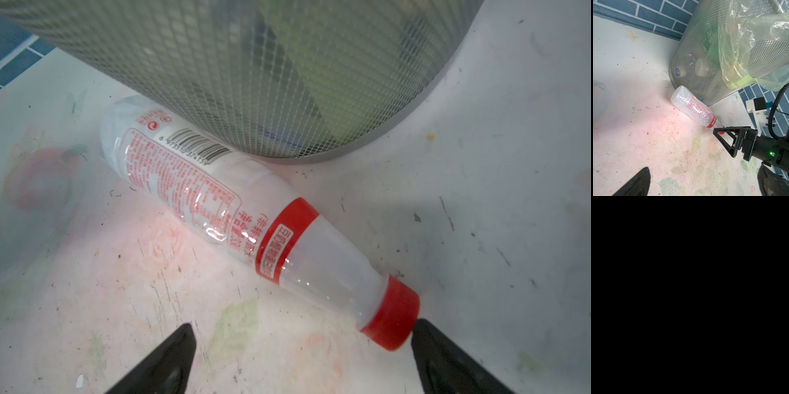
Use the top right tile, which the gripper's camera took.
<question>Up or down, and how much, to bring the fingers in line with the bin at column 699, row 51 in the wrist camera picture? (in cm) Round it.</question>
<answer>up 8 cm</answer>
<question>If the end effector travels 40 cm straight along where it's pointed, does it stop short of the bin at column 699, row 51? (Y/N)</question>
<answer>N</answer>
